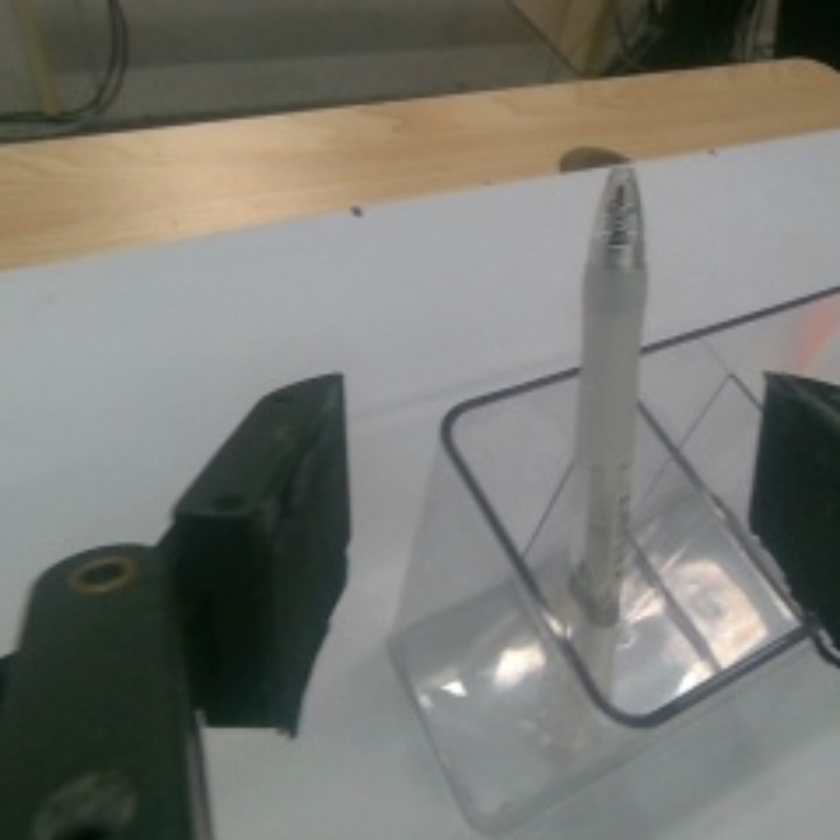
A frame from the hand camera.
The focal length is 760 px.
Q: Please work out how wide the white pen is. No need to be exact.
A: 11 mm.
